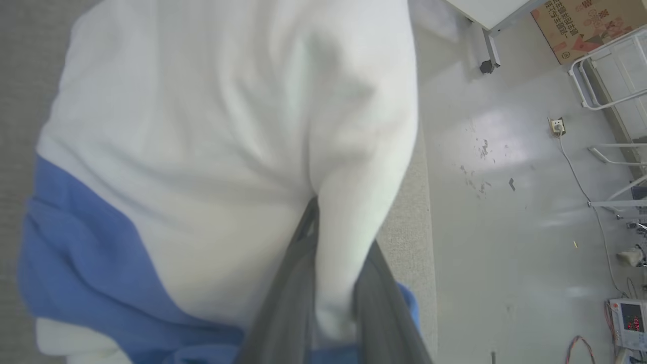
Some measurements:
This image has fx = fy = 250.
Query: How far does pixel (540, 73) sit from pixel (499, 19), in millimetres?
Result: around 615 millimetres
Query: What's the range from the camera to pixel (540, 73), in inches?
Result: around 55.2 inches
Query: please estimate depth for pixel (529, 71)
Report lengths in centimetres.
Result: around 131.9 centimetres
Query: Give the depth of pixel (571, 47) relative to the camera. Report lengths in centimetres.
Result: around 172.6 centimetres
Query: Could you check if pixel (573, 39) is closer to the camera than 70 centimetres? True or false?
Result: false
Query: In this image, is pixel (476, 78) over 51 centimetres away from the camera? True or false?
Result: true
